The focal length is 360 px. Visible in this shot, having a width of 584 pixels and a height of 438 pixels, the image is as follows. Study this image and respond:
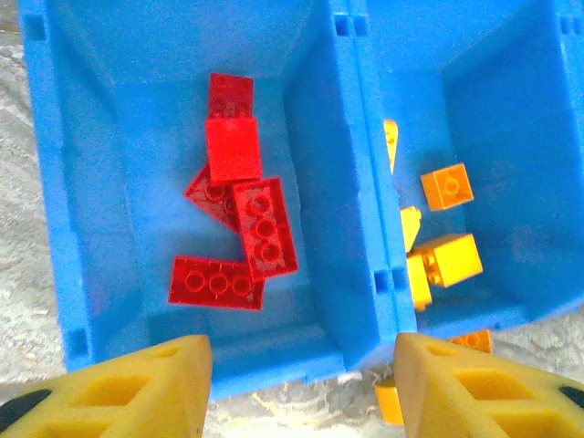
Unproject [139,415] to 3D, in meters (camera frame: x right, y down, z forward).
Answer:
(-0.025, 0.031, 0.056)

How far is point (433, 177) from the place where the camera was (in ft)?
0.977

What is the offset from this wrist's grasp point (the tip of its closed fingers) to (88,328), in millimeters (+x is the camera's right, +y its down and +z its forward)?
(-91, 12, 60)

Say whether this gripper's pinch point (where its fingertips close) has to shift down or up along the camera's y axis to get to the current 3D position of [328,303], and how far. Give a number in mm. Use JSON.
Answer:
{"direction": "down", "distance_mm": 24}

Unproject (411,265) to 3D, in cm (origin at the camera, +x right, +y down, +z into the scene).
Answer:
(8.8, 3.5, 27.4)

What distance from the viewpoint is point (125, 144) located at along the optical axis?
25.9 cm

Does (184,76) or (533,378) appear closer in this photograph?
(533,378)

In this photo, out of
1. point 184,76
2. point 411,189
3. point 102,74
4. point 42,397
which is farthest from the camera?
point 411,189

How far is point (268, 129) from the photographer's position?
0.934 ft

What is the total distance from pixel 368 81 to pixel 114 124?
17.4 cm

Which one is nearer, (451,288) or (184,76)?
(184,76)

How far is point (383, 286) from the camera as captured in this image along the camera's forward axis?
0.613 ft

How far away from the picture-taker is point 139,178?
26.0cm

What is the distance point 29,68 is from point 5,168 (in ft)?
0.416

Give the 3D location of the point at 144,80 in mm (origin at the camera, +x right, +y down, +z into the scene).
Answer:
(-112, -103, 263)

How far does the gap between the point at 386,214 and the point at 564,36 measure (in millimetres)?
172

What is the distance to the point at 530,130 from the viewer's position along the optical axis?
0.254 metres

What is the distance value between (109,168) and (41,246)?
8.2 centimetres

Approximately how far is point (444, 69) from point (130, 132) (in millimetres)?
272

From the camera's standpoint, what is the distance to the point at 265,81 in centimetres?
28.4

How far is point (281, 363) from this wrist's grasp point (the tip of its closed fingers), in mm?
148

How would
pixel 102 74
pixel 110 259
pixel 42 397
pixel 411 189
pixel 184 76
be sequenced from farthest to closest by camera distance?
pixel 411 189 > pixel 184 76 > pixel 102 74 > pixel 110 259 > pixel 42 397

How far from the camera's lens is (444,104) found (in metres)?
0.327

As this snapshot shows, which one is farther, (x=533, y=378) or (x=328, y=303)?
(x=328, y=303)

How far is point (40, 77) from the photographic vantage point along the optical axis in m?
0.153

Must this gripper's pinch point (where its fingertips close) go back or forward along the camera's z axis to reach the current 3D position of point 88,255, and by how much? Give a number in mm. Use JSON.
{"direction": "forward", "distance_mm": 72}

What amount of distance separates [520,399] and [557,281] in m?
0.237
